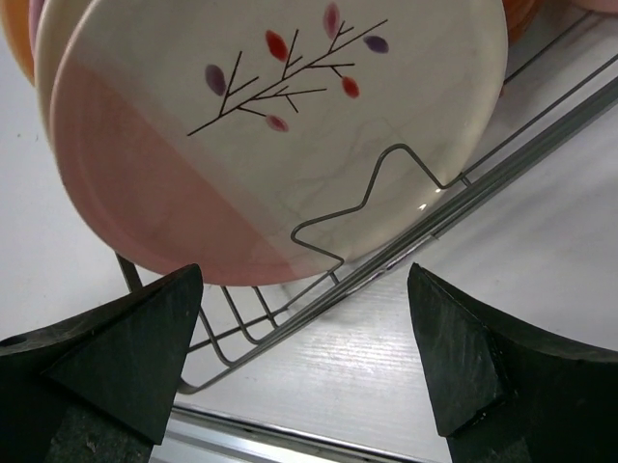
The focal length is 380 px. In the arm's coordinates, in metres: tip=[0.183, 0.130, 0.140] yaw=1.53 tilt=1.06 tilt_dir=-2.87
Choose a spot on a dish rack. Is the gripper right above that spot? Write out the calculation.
Dish rack: at (500, 164)
Spot straight below the gripper: (361, 274)
Offset right in the image ≈ 0.069 m
Offset up in the image ≈ 0.053 m
Image right, in the arm's axes = (cos(yaw), sin(yaw)) = (cos(1.53), sin(1.53)) = (0.041, 0.999)
Image up, in the arm's axes = (-sin(yaw), cos(yaw)) = (-0.999, 0.041)
Move = offset right * image right + offset up * image up = 0.069 * (0.041, 0.999) + 0.053 * (-0.999, 0.041) = (-0.050, 0.071) m
New position = tip + move = (0.183, 0.130) + (-0.050, 0.071) = (0.133, 0.201) m
Distance to move = sqrt((-0.050)^2 + 0.071^2) = 0.087 m
Lined up (within 0.02 m)? 0.087 >= 0.02, so no
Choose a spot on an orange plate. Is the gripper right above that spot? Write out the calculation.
Orange plate: at (17, 31)
Spot straight below the gripper: (361, 274)
Offset right in the image ≈ -0.126 m
Offset up in the image ≈ 0.113 m
Image right, in the arm's axes = (cos(yaw), sin(yaw)) = (cos(1.53), sin(1.53)) = (0.041, 0.999)
Image up, in the arm's axes = (-sin(yaw), cos(yaw)) = (-0.999, 0.041)
Move = offset right * image right + offset up * image up = -0.126 * (0.041, 0.999) + 0.113 * (-0.999, 0.041) = (-0.118, -0.121) m
New position = tip + move = (0.183, 0.130) + (-0.118, -0.121) = (0.065, 0.009) m
Distance to move = sqrt((-0.118)^2 + (-0.121)^2) = 0.169 m
Lined up (within 0.02 m)? 0.169 >= 0.02, so no
